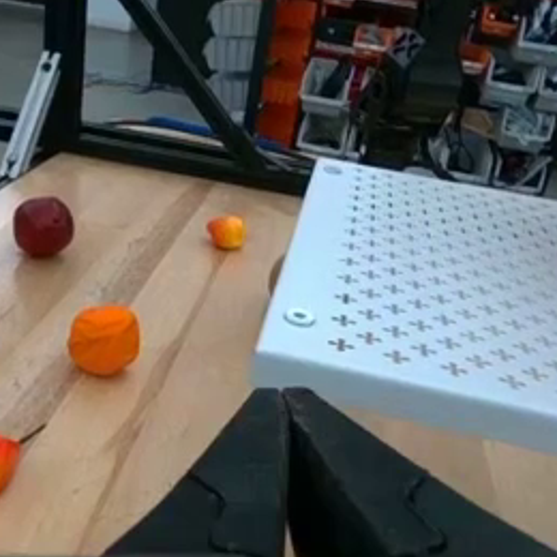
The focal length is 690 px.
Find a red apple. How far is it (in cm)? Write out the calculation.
Location: (43, 221)
Edges: (13, 227), (73, 227)
Size in pixels = 73 - 13 = 60 px
True size ≈ 4.5 cm
Depth = focal length × true size / size in pixels = 690 × 4.5 / 60 = 51.8 cm
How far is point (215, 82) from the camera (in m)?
3.089
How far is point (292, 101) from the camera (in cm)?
297.7
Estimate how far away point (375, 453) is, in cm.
8.0
